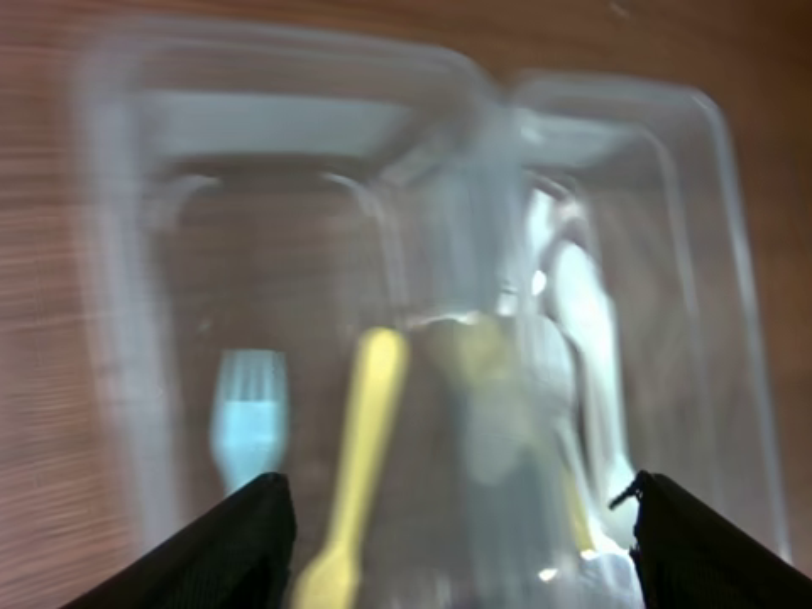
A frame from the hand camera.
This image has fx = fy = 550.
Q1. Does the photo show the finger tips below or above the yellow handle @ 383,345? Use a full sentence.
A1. In the photo, the finger tips are below the yellow handle @ 383,345.

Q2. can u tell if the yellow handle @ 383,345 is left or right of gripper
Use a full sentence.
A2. To reach the yellow handle @ 383,345, the hand has to go left.

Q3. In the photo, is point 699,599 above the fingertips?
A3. No.

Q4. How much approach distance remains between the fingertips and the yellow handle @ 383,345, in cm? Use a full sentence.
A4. Projected onto the approach axis, the distance from the fingertips to the yellow handle @ 383,345 comes to 16.5 cm.

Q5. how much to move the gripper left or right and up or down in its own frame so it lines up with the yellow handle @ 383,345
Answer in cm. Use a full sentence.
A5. To line the gripper up with the yellow handle @ 383,345 in its own frame, it should move 4.2 cm to the left and 6.6 cm down.

